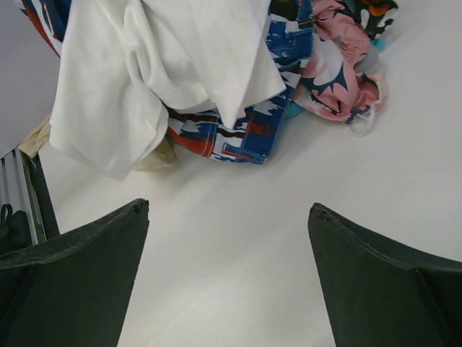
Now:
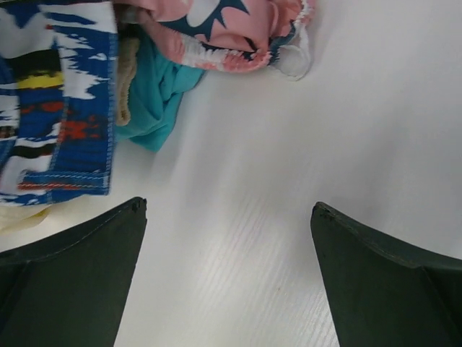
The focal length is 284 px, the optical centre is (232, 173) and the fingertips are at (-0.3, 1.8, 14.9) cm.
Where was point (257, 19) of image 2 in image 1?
[350, 95]
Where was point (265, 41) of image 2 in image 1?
[349, 108]
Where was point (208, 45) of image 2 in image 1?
[315, 98]
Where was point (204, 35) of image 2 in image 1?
[318, 91]
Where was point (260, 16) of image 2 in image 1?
[352, 95]
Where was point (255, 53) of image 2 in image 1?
[339, 113]
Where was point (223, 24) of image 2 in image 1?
[332, 90]
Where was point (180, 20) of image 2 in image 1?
[310, 79]
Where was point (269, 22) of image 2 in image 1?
[356, 99]
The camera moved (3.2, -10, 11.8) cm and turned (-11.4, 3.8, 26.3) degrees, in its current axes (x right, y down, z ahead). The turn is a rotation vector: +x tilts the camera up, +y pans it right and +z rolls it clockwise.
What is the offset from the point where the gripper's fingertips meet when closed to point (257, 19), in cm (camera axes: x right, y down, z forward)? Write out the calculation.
In image 1: (350, 95)
Lens distortion: small, but there's too little parallax to triangulate reliably
Estimated depth ≈ 19.4 cm
Right of the camera = (x - centre x) · depth / focal length = (257 - 232) · 19.4 / 284 = 1.7 cm
Down from the camera = (y - centre y) · depth / focal length = (19 - 173) · 19.4 / 284 = -10.5 cm
Offset = (right, down, depth) - fingertips = (1.7, -10.5, 19.4) - (-0.3, 1.8, 14.9) = (2.0, -12.3, 4.5) cm
Would the fingertips close on that exact spot? no
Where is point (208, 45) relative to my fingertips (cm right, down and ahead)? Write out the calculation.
In image 1: (315, 98)
Lens distortion: small
Corrected for the turn = (315, 98) rotated by (11.4, -3.8, -26.3) degrees = (244, 9)
Shift in x = 244 - 208 = 36 px
Pixels from centre = 244 - 232 = 12 px
Depth = (focal length · move right - pixels from centre · move ahead) / shift = (284 · 3.2 - 12 · 11.8) / 36 = (908.8 - 141.6) / 36 = 767.2 / 36 = 21.3 cm
Right of the camera = (x - centre x) · depth / focal length = (208 - 232) · 21.3 / 284 = -1.8 cm
Down from the camera = (y - centre y) · depth / focal length = (45 - 173) · 21.3 / 284 = -9.6 cm
Offset = (right, down, depth) - fingertips = (-1.8, -9.6, 21.3) - (-0.3, 1.8, 14.9) = (-1.5, -11.4, 6.4) cm
Would the fingertips close on that exact spot? no
